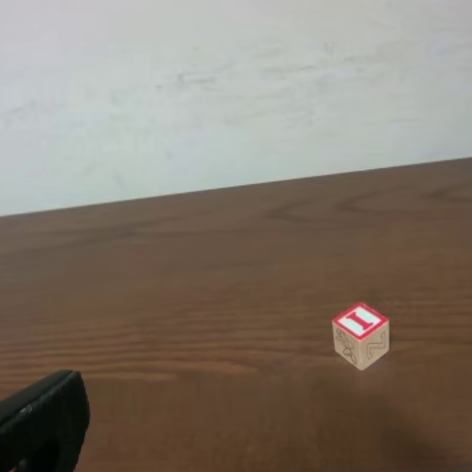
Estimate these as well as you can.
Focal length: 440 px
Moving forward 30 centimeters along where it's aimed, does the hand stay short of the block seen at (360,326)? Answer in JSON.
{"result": false}

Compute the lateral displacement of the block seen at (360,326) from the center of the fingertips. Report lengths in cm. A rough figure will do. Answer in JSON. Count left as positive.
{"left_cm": -6}

